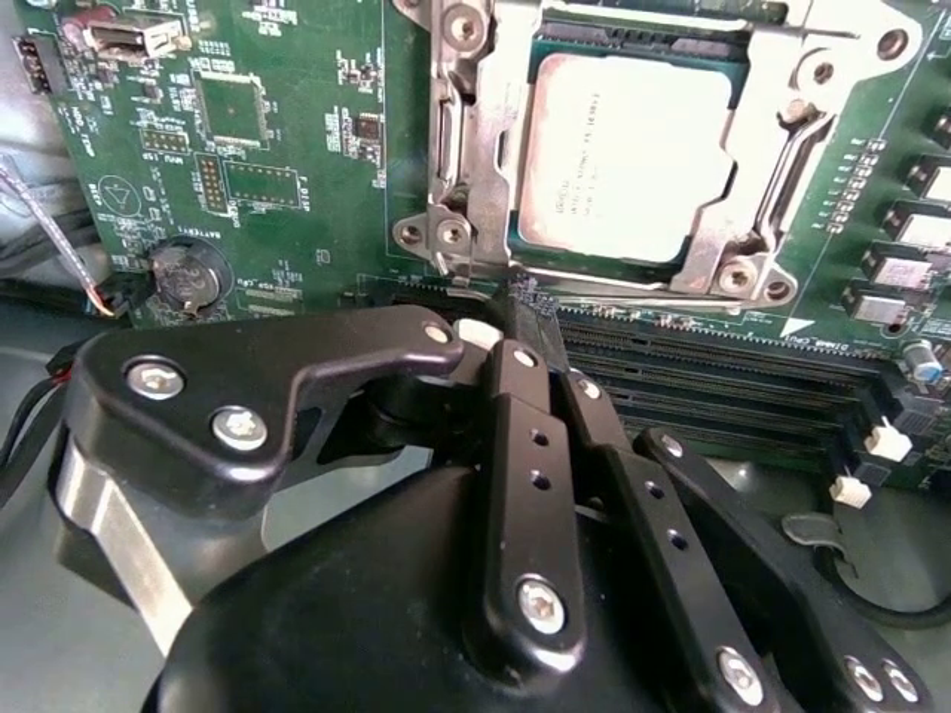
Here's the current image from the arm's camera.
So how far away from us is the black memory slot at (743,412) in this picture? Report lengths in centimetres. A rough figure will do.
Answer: 17
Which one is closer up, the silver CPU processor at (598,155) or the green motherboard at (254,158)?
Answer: silver CPU processor
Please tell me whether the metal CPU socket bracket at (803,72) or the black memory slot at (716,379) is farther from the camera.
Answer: black memory slot
